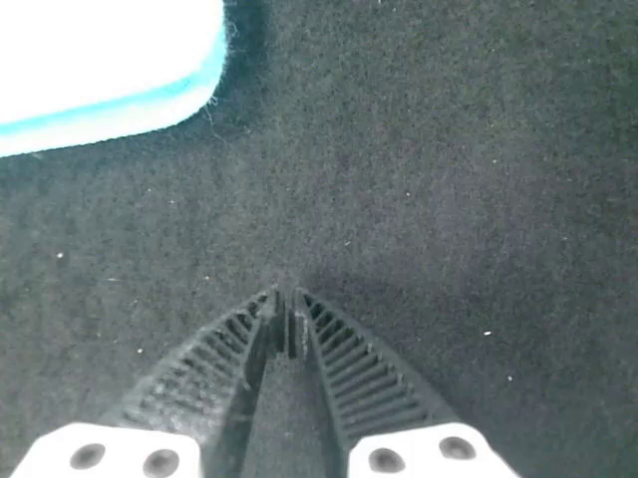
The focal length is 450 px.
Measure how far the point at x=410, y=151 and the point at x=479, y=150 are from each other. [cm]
2.3
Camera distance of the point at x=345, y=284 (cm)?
14.8
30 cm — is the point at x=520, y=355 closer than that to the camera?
yes
